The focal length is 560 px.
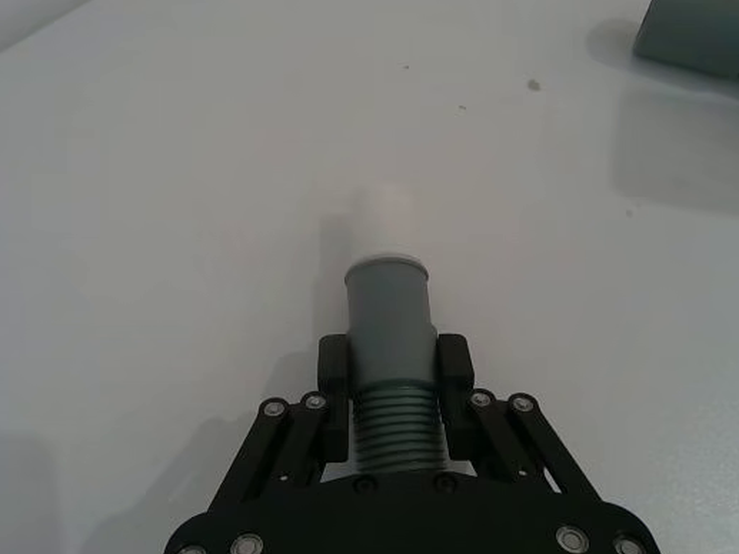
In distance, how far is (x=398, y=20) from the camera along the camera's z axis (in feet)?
0.725

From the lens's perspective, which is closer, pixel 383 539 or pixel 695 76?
pixel 383 539

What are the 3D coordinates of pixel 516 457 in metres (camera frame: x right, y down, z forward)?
(0.032, 0.039, 0.121)

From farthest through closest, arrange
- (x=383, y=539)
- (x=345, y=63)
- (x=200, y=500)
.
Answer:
(x=345, y=63) > (x=200, y=500) > (x=383, y=539)

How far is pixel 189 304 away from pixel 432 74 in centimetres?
12.1

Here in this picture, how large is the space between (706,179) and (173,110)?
0.192 m

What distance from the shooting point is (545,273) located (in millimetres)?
175

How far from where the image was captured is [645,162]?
201 millimetres

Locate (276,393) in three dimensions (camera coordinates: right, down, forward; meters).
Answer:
(-0.026, 0.032, 0.156)

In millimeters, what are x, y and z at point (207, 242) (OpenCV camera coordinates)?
(-50, -11, 175)

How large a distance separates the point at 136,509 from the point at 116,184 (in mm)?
102

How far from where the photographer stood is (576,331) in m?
0.167

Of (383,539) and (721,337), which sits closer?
(383,539)

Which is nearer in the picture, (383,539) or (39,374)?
(383,539)

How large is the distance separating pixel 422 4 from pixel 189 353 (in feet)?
0.537

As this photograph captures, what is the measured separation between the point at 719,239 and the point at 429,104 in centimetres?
11.0

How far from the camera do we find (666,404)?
15.9 centimetres

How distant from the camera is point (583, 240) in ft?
0.598

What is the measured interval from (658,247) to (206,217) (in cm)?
14.7

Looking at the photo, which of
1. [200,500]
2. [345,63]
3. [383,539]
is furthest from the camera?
[345,63]

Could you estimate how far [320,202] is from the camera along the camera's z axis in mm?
184

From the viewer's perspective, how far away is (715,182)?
200mm

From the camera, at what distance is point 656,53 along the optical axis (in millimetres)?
223
